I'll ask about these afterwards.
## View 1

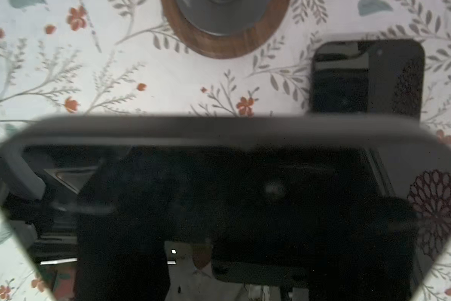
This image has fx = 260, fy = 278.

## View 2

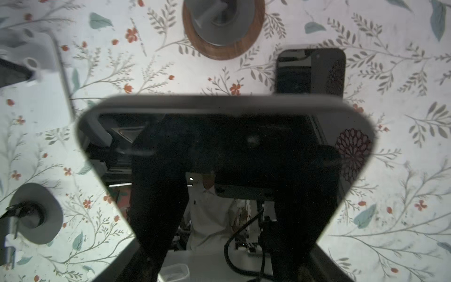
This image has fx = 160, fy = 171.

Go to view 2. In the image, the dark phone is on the right.
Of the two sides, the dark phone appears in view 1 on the right.
